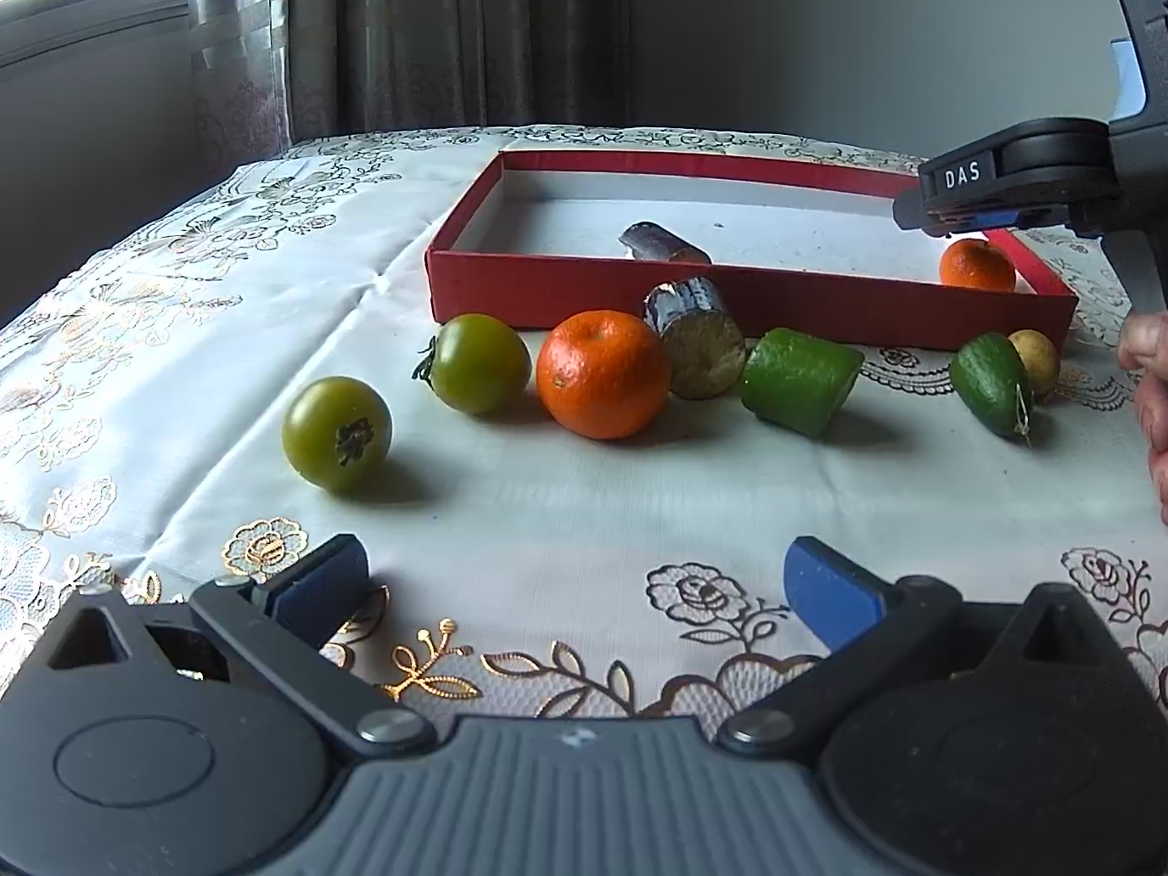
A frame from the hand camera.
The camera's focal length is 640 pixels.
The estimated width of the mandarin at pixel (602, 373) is 4.3 centimetres.
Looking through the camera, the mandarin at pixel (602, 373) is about 19.6 centimetres away.
